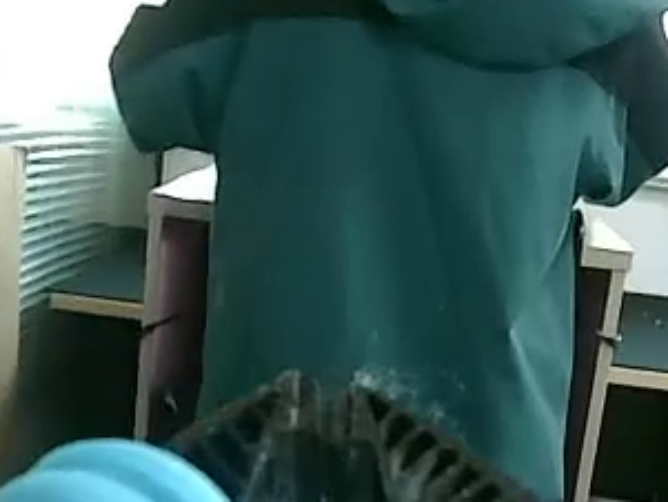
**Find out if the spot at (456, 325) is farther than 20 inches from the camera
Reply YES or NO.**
YES.

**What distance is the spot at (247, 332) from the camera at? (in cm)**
About 88.1 centimetres.

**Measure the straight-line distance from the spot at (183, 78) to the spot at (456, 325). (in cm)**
About 31.2 centimetres.

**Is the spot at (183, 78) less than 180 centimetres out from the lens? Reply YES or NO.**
YES.

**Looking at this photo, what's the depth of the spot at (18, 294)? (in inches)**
About 54.9 inches.

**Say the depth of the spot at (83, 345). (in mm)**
About 1615 millimetres.

